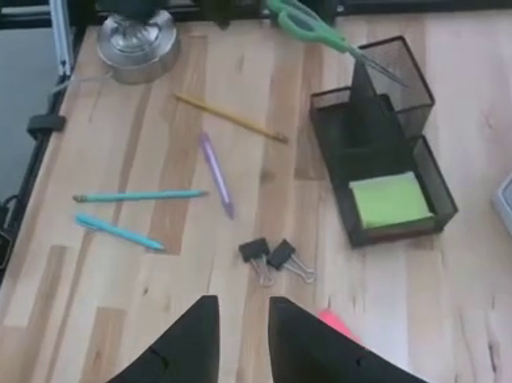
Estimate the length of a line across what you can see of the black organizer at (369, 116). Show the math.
Physical span: about 20.6 cm
Opposite edges: (358, 61), (409, 237)
Span in pixels = sqrt((409 - 358)^2 + (237 - 61)^2) = 183 px
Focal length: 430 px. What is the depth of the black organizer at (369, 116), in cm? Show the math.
Depth = focal length * physical span / span in pixels = 430 * 20.6 / 183 = 48.4 cm
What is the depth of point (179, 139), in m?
0.600
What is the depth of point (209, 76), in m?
0.636
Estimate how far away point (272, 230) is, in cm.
52.2
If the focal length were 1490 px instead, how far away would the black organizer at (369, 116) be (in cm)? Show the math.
Depth = focal length * physical span / span in pixels = 1490 * 20.6 / 183 = 167.7 cm
